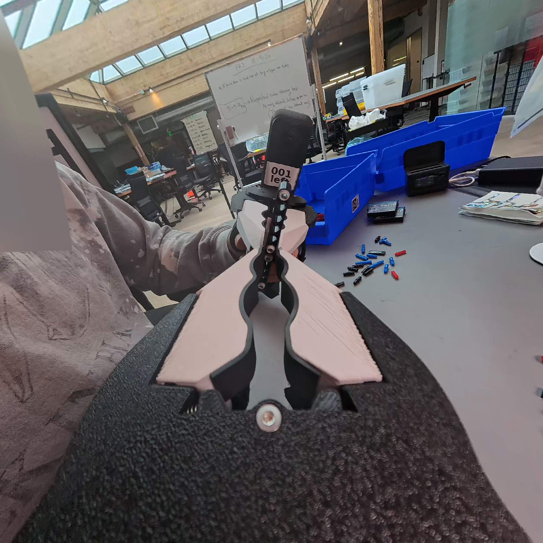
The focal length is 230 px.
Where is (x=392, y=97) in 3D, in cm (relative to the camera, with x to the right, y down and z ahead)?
(192.0, -276.4, 361.8)

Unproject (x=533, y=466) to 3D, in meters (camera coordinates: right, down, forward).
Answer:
(0.153, 0.114, 0.133)

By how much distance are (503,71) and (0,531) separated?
6260 millimetres

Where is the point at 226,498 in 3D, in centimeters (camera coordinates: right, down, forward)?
(-0.8, 4.0, 4.1)

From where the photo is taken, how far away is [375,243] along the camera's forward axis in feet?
1.282

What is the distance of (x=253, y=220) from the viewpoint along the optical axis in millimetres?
189

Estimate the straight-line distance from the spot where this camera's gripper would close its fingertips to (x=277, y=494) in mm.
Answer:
124

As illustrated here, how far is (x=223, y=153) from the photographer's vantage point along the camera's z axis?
9.920 feet

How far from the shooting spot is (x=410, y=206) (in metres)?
0.463

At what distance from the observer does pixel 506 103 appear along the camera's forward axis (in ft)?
12.468

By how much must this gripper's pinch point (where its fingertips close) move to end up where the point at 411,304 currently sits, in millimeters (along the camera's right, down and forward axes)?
(158, 52, 105)

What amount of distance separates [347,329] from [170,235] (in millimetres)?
385

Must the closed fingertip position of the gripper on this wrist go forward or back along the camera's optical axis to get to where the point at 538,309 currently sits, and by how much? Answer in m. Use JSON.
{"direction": "forward", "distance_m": 0.058}

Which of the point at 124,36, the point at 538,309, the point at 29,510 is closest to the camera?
the point at 29,510

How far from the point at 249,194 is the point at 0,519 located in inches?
11.91

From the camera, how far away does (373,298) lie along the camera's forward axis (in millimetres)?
283

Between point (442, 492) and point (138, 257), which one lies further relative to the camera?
point (138, 257)

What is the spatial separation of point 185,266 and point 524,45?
19.223 ft

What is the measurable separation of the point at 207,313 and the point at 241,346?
0.068 ft

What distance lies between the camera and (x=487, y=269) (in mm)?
268

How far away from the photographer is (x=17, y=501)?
15.1cm

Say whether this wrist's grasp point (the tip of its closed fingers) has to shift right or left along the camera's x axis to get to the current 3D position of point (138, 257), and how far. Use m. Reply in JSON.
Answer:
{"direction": "left", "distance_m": 0.213}

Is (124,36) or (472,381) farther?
(124,36)

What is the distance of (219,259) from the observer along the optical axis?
33.8 cm

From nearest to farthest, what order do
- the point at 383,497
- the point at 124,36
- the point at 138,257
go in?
the point at 383,497, the point at 138,257, the point at 124,36

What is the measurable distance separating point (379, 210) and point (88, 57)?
20.374 feet
